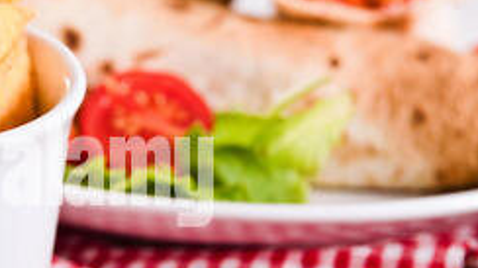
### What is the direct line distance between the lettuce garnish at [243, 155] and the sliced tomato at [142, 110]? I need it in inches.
1.3 in

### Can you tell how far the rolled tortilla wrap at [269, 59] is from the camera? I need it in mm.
511 mm

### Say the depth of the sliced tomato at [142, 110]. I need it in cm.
49.2 cm

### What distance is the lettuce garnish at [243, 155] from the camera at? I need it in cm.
47.7 cm

